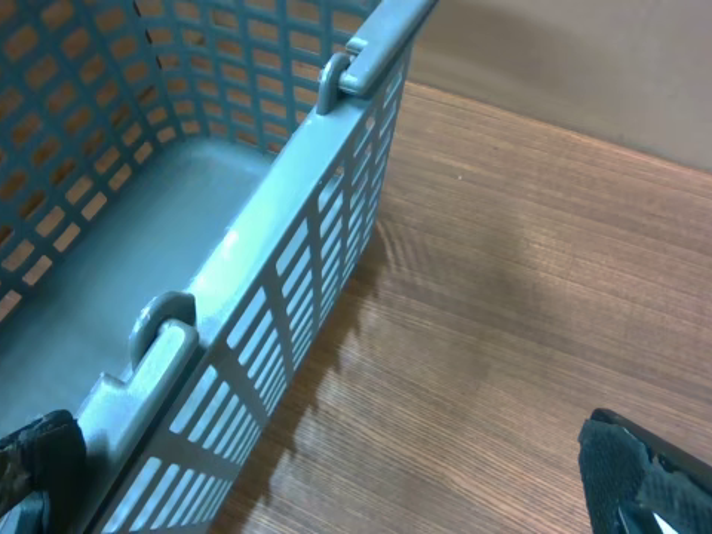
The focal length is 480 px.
Query: The point at <67, 511> further away than the point at <503, 319>? Return a boolean.
Result: False
Query: Estimate the camera's range to the point at <68, 289>.
Result: 405 millimeters.
Query: depth of the point at <579, 350>
Result: 399 millimeters.
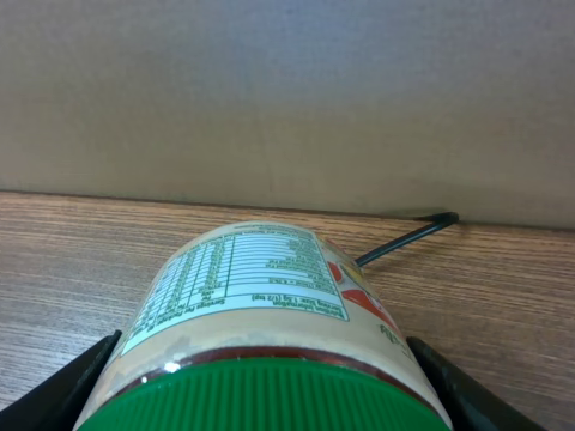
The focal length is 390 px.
Query: The point at <120, 205> further away than the point at <52, 358>? Return a boolean.
Result: True
Query: Estimate the camera's range to the point at <380, 213>.
Result: 243 millimeters.
Query: depth of the point at <165, 194>
Result: 263 millimeters.
